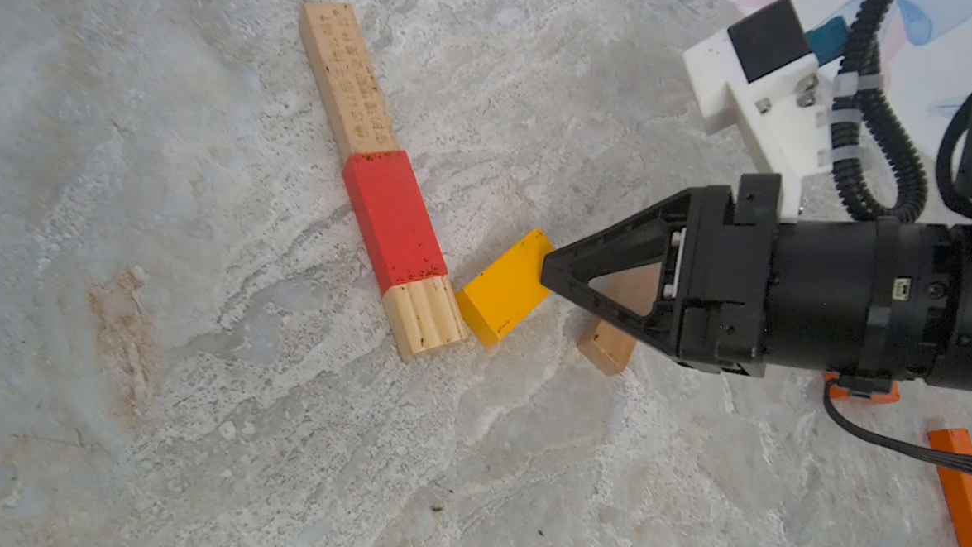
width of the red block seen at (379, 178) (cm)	3.1
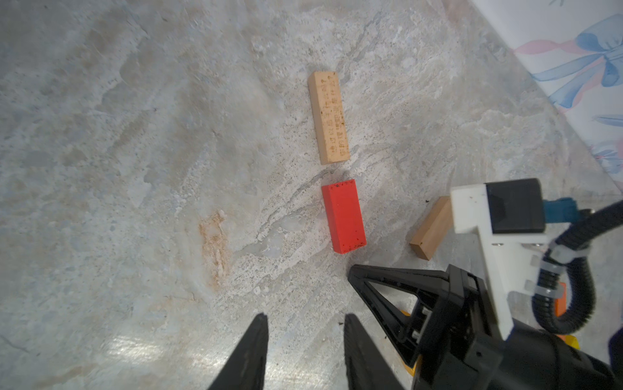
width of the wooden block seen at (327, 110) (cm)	2.7
